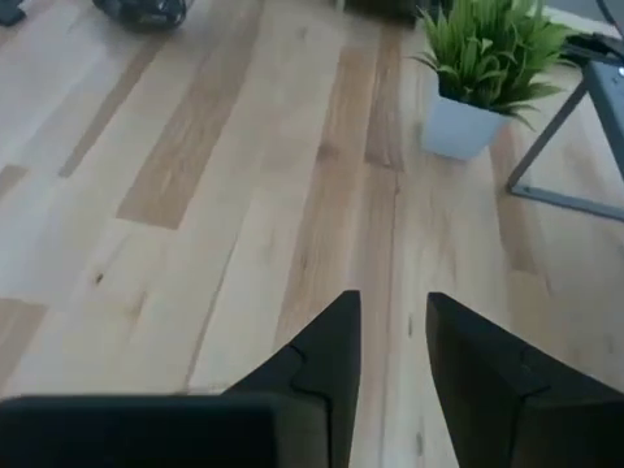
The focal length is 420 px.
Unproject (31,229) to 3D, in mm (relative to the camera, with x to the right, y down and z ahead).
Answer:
(-192, -3, 309)

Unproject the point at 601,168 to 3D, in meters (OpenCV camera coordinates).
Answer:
(0.328, -0.075, 0.446)

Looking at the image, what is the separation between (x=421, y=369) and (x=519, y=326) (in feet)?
0.303

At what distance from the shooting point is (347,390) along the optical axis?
0.239ft

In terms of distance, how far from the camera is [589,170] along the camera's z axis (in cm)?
44.1

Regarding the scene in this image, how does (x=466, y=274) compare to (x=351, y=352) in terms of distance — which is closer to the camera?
(x=351, y=352)

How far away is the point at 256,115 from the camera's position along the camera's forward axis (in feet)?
1.361

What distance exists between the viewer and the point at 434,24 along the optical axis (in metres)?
0.358

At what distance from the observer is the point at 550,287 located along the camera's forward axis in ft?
1.108

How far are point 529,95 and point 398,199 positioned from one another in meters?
0.141

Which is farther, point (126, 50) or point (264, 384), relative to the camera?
point (126, 50)

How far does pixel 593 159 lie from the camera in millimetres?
454

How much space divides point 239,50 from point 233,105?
0.323 feet

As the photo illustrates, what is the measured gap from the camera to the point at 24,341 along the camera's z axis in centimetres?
26.4

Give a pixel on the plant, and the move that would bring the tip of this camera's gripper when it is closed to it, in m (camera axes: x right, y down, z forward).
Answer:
(490,52), offset (0.120, -0.162, 0.212)

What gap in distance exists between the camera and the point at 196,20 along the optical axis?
497 mm

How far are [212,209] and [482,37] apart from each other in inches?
9.91

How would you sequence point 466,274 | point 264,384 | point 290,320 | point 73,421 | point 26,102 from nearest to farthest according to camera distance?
point 73,421, point 264,384, point 290,320, point 466,274, point 26,102
